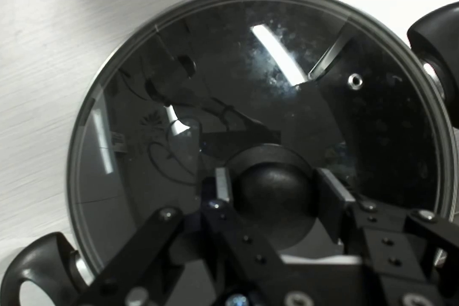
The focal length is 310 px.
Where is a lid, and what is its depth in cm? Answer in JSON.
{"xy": [242, 75], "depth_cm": 19.8}
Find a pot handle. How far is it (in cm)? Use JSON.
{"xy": [41, 264], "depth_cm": 21.2}
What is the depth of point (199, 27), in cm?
19.8
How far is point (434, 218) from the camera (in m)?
0.117
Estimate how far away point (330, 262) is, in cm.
9.8
